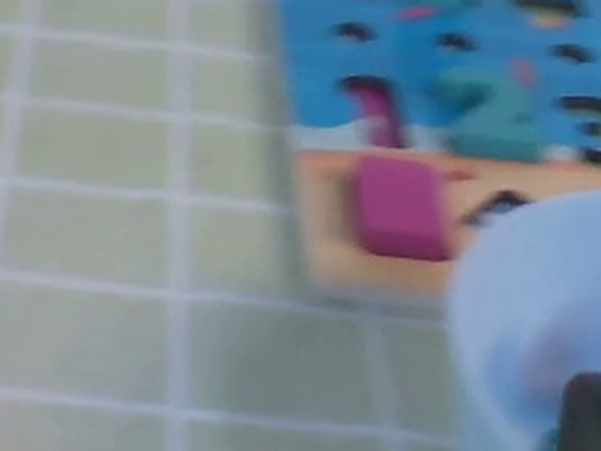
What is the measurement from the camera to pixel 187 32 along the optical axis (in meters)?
0.438

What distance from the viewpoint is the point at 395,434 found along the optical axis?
0.311 metres

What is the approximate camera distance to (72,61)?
1.347 ft

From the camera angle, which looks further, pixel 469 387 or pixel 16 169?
pixel 16 169

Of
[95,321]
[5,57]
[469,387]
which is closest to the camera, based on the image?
[469,387]

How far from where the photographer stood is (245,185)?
37.7 cm

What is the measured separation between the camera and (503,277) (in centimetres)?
30.6

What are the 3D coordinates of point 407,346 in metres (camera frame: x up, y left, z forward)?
(-0.029, -0.026, 0.336)

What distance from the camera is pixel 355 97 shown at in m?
0.411

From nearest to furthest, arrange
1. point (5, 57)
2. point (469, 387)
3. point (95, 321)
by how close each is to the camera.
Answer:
point (469, 387), point (95, 321), point (5, 57)

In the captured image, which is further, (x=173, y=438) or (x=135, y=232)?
(x=135, y=232)

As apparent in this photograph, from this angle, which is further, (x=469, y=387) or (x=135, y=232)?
(x=135, y=232)

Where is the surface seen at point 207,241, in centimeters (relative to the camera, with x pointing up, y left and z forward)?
(-0.4, 2.4, 35.2)

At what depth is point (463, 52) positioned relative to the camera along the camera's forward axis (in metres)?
0.438

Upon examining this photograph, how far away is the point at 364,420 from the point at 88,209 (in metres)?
0.093

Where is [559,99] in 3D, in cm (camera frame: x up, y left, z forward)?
(3.8, -7.8, 42.5)

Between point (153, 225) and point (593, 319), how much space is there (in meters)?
0.110

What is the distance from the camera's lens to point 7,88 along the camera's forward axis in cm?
39.0

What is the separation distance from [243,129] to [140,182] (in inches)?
1.82

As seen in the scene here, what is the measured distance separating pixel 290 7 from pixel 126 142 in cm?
9.2

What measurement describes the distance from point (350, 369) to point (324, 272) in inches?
1.22

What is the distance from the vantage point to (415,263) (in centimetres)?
35.2

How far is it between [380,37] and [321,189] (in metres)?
0.087
